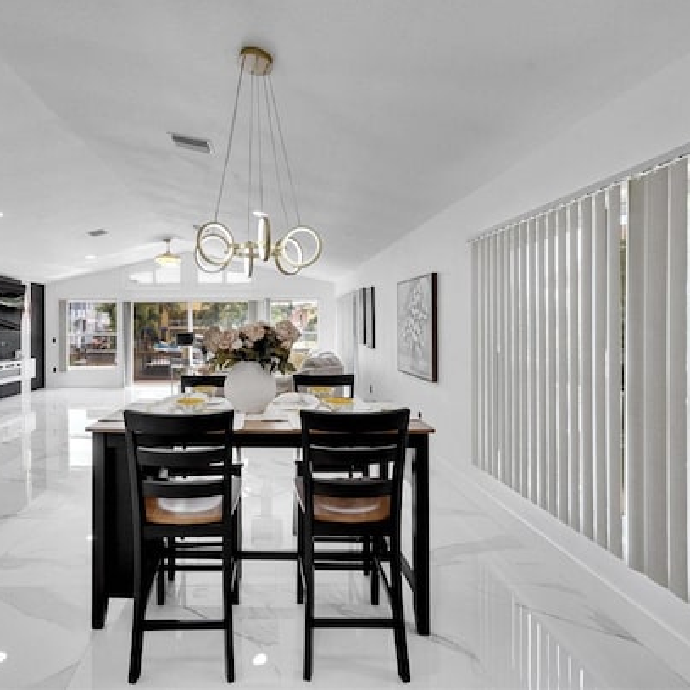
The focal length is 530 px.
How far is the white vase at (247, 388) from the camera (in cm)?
275.0
